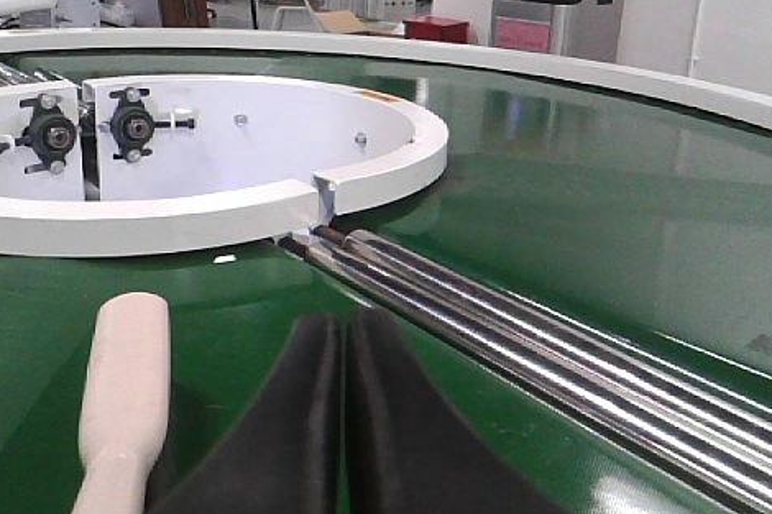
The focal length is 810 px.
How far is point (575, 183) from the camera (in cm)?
87.7
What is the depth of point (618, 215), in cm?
77.7
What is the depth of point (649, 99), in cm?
133.8
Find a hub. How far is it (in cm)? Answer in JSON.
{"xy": [142, 186], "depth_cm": 116.6}
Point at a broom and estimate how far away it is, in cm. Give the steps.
Pixel: (120, 409)
Endpoints: (80, 433), (162, 448)
Size in the image = sqrt((162 - 80)**2 + (448 - 433)**2) = 83 px
Physical size ~ 3.6 cm
Distance from the camera = focal length * physical size / size in the image = 810 * 3.6 / 83 = 35.1 cm
